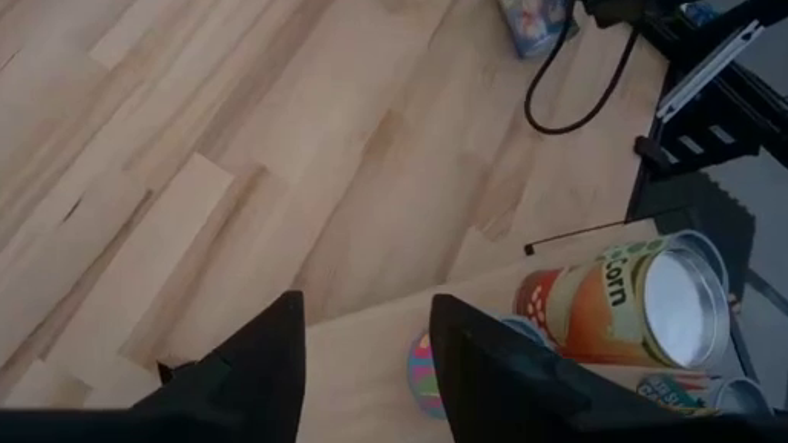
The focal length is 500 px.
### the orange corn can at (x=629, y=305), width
roughly 7.1 cm

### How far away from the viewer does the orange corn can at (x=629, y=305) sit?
roughly 27.4 cm

